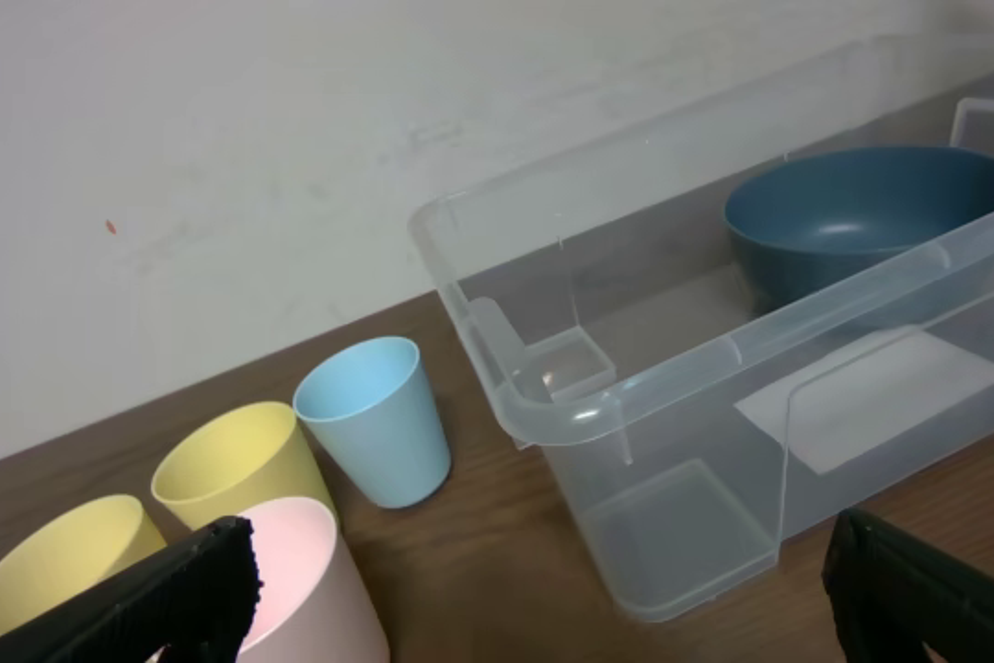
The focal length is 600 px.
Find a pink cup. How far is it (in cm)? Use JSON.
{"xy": [317, 625], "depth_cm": 21.9}
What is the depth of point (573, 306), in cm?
46.4
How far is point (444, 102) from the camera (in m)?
0.55
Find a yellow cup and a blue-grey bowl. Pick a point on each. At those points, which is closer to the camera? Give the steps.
Yellow cup: pixel (232, 452), depth ~ 34.6 cm
Blue-grey bowl: pixel (849, 205), depth ~ 45.0 cm
Compare the depths: 34.6 < 45.0
Closer to the camera: yellow cup
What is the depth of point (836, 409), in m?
0.23
